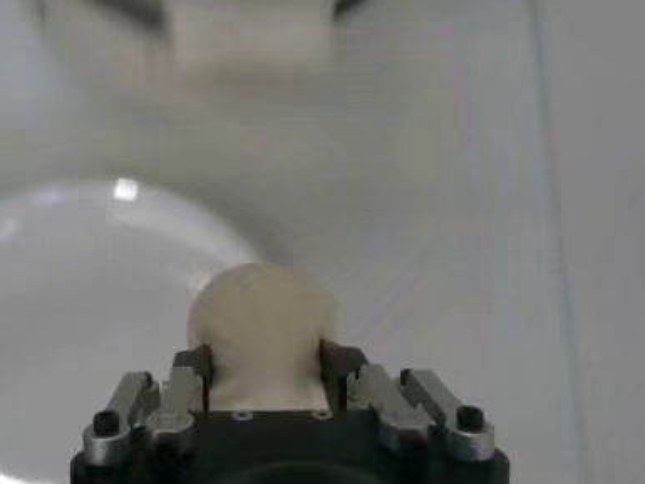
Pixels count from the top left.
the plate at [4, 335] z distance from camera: 37.2 centimetres
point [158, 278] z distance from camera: 41.4 centimetres
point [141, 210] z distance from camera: 40.4 centimetres
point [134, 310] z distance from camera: 40.7 centimetres
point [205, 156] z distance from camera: 44.6 centimetres
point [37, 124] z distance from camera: 40.2 centimetres
